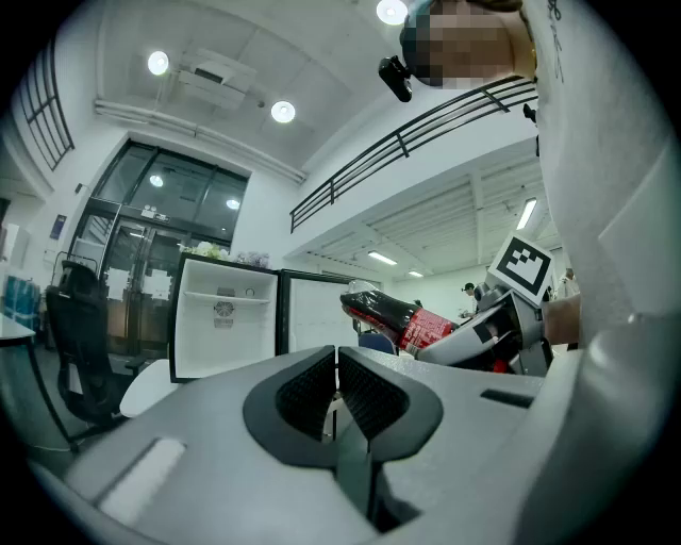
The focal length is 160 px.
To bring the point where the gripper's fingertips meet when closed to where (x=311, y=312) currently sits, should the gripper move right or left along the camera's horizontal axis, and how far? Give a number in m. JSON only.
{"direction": "left", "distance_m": 0.129}

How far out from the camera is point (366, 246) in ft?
12.231

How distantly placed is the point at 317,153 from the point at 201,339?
15.078 ft

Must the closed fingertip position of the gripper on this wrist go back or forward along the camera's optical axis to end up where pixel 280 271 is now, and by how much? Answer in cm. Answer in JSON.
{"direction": "forward", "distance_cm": 57.5}

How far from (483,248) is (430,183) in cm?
367.2

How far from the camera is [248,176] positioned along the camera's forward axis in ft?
12.008

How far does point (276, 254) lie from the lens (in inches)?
143.96

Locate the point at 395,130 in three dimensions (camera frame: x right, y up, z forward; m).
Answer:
(0.909, 2.250, 2.011)

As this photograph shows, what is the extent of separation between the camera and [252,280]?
712 mm

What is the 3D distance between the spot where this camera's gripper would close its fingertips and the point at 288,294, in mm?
585

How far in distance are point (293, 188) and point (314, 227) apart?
2.025m

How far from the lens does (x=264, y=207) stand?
365.6 cm

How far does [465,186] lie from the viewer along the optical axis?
1857 millimetres

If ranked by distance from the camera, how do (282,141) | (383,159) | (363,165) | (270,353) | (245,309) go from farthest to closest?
(282,141) > (363,165) > (383,159) > (245,309) > (270,353)

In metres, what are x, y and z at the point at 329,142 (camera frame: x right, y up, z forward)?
(-0.232, 3.188, 3.359)

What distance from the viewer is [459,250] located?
388.2 centimetres

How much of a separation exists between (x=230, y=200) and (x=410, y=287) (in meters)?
6.780

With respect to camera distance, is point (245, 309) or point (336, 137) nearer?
point (245, 309)

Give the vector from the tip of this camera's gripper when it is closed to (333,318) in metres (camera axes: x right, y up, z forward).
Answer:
(-0.032, -0.179, 0.633)

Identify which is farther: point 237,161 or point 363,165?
point 237,161

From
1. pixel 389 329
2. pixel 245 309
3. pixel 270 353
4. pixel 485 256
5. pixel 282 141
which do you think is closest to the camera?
pixel 389 329

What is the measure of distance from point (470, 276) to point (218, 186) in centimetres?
824.2

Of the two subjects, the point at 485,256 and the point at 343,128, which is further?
the point at 485,256

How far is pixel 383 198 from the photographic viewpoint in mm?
2049

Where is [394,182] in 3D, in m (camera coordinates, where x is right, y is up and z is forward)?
(0.758, 1.199, 1.967)

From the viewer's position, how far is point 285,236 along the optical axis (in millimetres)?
3893

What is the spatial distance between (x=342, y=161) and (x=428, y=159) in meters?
2.056
